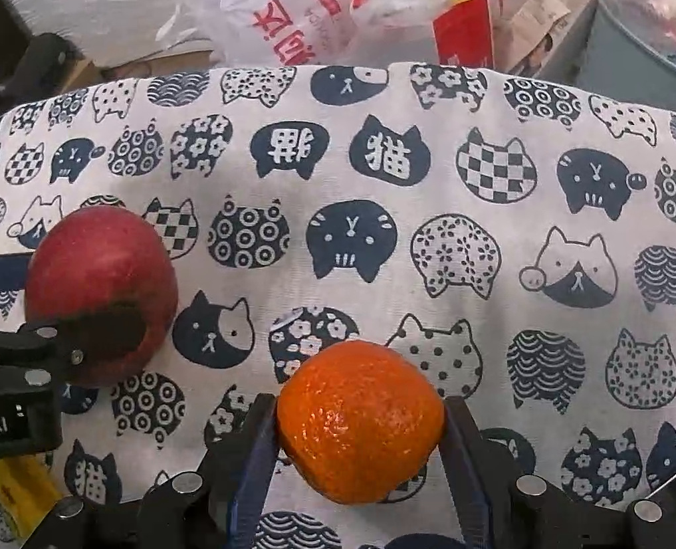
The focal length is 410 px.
| distance between the cat-print cloth at pixel (510,287) and the orange at pixel (360,420) | 10.2 cm |
| the orange at pixel (360,420) z-depth | 9.4 cm |
| the spot at pixel (92,62) distance from viewpoint | 77.6 cm |
| range the spot at pixel (580,59) to the spot at pixel (219,221) | 60.8 cm |
| the cat-print cloth at pixel (510,287) z-depth | 16.5 cm |
| line length the spot at pixel (325,203) to the spot at pixel (395,329) | 6.4 cm |
| camera-to-spot at pixel (395,329) distance | 16.6 cm |
| viewer distance to the spot at pixel (219,221) | 19.2 cm |
